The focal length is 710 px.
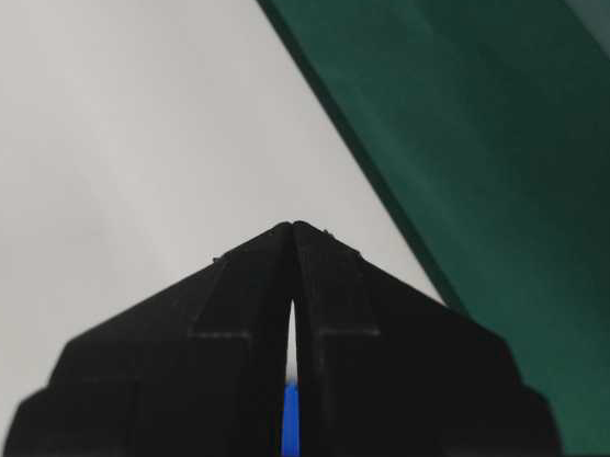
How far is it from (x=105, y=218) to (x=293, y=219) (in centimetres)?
9.0

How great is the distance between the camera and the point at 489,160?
0.353 metres

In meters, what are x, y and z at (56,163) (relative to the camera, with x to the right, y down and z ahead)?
(-0.122, -0.032, 0.349)

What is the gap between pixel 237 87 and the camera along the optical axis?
1.181ft

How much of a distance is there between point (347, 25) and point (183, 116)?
0.099 metres

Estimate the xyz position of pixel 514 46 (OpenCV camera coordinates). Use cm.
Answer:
(10.9, -9.5, 37.2)

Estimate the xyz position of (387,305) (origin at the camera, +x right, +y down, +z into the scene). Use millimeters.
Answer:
(11, 11, 99)

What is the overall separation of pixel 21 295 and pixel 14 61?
12.4cm

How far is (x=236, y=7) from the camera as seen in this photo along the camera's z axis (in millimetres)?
374

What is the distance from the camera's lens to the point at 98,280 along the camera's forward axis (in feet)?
1.091

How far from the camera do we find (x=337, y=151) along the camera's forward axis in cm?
34.7

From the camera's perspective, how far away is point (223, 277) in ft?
0.360

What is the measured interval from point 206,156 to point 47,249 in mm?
88

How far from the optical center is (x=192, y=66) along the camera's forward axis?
1.195 feet

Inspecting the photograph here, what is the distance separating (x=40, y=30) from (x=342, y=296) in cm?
32.8

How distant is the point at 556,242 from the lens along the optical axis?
341mm

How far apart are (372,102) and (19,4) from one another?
0.195m

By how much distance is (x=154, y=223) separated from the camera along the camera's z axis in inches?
13.39
